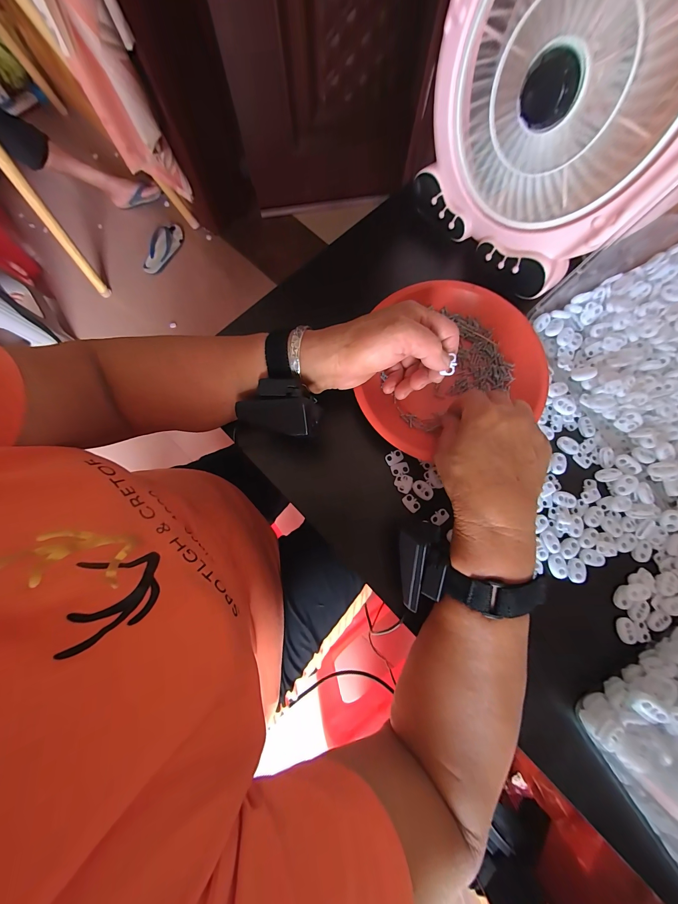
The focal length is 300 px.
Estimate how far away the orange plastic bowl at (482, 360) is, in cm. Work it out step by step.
Edges: (354, 389), (548, 389)
Actual size ~ 20.5 cm
Size in pixels = 548 - 354 = 194 px
Distance = focal length * actual size / size in pixels = 300 * 20.5 / 194 = 31.7 cm
